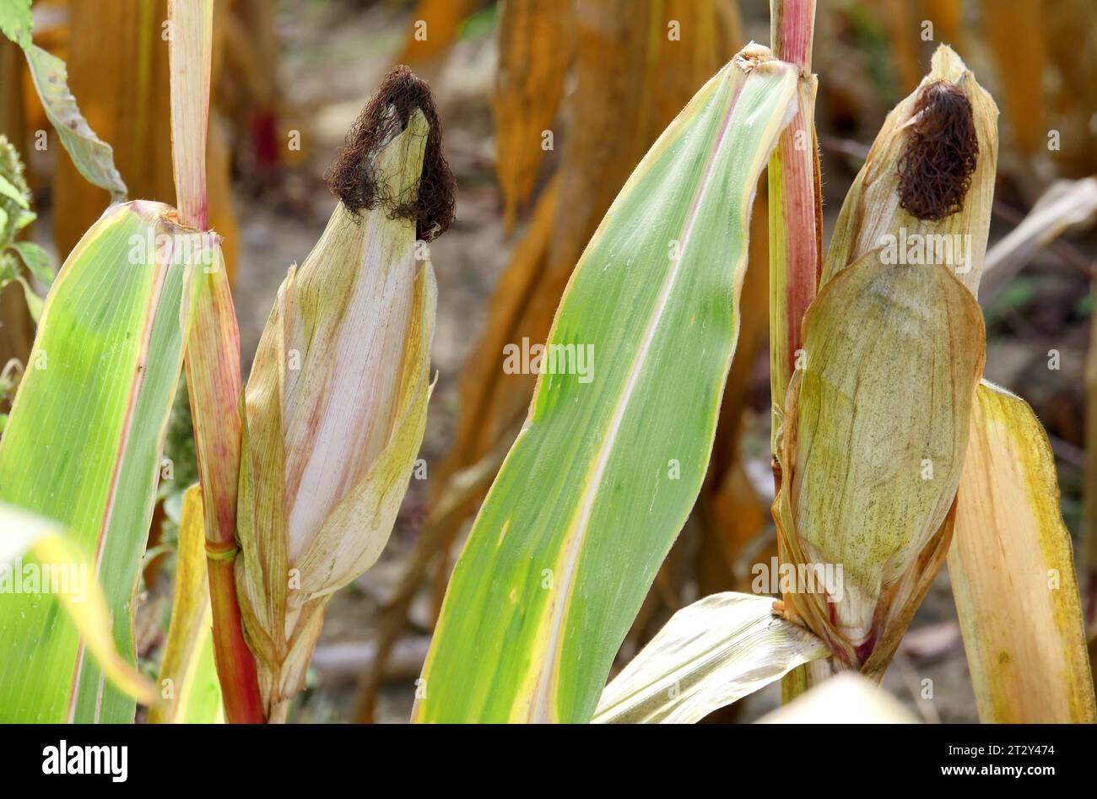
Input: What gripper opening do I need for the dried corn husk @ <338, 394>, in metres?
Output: 0.069 m
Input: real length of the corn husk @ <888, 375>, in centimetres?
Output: 24.9 cm
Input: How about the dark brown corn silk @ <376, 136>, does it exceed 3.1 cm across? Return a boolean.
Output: true
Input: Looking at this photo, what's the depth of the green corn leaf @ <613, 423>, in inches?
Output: 24.6 in
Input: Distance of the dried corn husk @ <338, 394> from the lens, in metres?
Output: 0.625 m
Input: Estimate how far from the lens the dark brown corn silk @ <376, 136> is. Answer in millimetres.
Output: 621 mm
